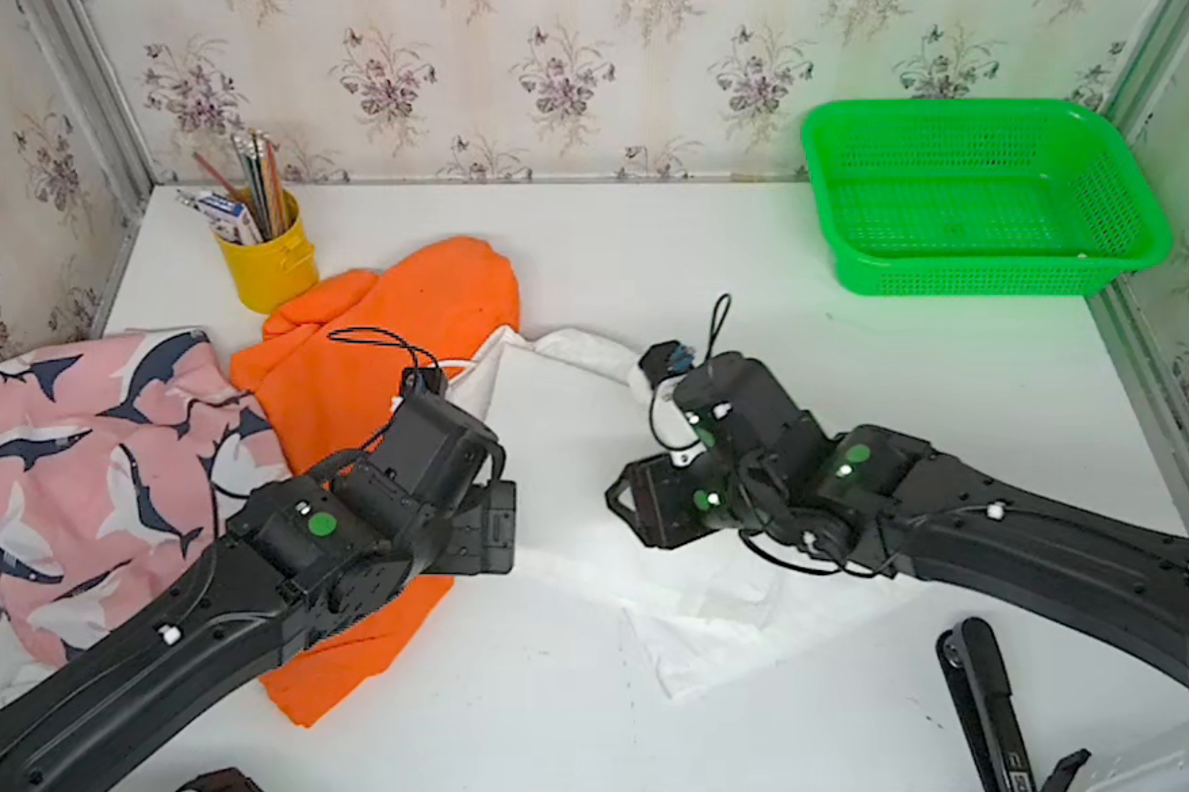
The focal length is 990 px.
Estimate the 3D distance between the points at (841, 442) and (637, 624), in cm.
34.8
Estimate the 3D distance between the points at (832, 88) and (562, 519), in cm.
61.5
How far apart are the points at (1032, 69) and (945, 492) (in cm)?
77.1
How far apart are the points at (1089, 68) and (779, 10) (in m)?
0.384
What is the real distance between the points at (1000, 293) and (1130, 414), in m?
0.202
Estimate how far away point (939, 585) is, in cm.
57.9
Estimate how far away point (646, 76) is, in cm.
116.5
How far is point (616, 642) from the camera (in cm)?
87.1
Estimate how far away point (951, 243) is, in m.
1.177
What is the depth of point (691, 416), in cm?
65.3
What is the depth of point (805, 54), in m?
1.151
